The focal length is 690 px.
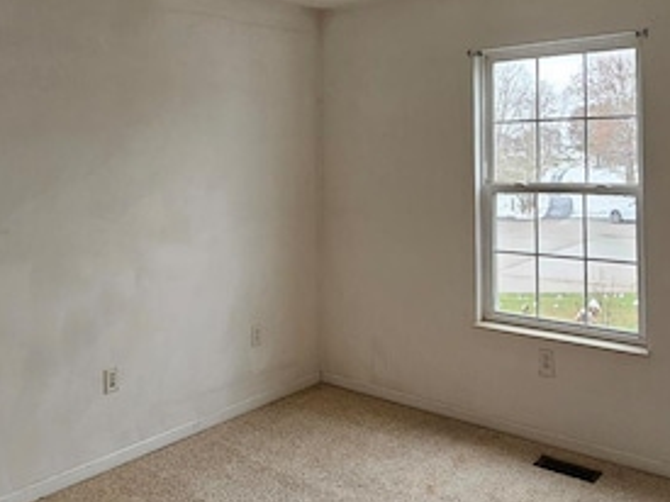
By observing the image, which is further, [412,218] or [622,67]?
[412,218]

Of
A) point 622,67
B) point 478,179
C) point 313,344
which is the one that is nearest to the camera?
point 622,67

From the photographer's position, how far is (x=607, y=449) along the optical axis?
3.31 metres

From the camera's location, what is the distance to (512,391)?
3.61m

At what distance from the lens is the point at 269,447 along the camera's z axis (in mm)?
3566

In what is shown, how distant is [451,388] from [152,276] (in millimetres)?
1673

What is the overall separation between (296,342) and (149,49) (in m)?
1.92

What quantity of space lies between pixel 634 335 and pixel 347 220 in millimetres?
1742

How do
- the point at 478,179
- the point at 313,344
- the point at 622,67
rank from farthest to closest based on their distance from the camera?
the point at 313,344, the point at 478,179, the point at 622,67

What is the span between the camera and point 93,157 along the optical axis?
3196 mm

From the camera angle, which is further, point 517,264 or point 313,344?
point 313,344

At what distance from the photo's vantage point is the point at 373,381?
421 cm

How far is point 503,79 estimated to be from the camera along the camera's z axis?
11.6 feet

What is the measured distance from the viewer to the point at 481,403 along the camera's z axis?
3.74 metres

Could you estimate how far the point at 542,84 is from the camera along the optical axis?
340 cm

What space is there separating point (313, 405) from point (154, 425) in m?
0.90

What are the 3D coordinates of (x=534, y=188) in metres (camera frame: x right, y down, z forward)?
(1.03, -0.33, 3.47)

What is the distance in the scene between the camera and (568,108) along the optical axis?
10.9 ft

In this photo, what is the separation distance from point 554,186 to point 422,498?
1.56m

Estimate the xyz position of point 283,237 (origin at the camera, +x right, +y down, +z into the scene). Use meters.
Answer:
(-0.29, -0.11, 4.16)

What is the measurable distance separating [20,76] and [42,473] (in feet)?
5.47

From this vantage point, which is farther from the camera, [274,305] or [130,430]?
[274,305]

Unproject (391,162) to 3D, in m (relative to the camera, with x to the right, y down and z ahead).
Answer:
(0.33, -0.53, 3.94)
